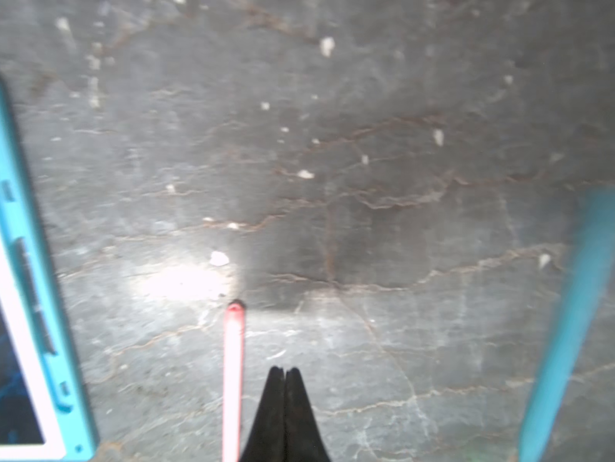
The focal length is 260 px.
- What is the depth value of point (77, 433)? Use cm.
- It's about 13.8 cm away.
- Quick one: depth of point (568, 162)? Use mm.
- It's 122 mm away.
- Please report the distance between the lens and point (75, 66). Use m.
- Roughly 0.099 m.
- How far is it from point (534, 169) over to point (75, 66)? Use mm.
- Around 199 mm, point to point.
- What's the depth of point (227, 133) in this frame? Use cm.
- The camera is 10.9 cm from point (227, 133).
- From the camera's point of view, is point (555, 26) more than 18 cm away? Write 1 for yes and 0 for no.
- 0
